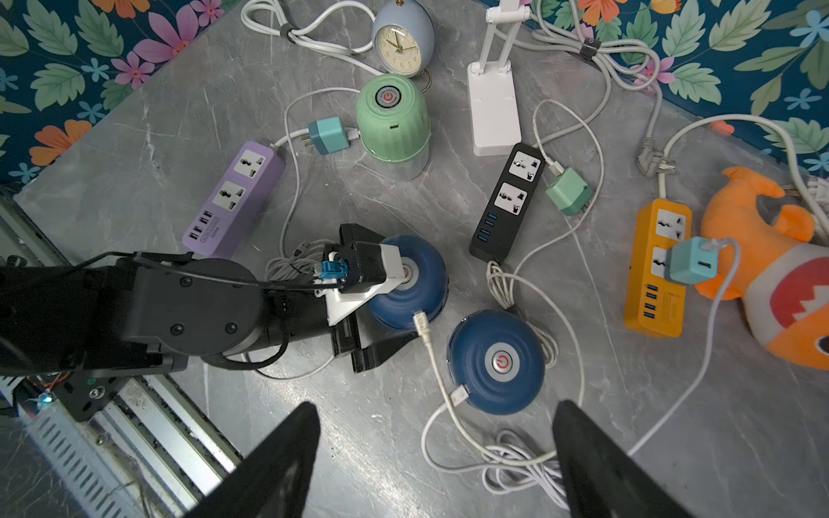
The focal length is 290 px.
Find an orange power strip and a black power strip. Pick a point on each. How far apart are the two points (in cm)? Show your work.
Orange power strip: at (654, 303), depth: about 33.8 cm
Black power strip: at (505, 213), depth: about 37.3 cm
Offset in the image plane: about 19.3 cm
Depth offset = 37.3 - 33.8 = 3.5 cm
Distance = sqrt(offset in the image plane^2 + depth offset^2) = sqrt(19.3^2 + 3.5^2) = 19.6 cm
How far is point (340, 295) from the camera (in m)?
0.234
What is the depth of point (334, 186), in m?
0.426
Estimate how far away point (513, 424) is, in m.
0.335
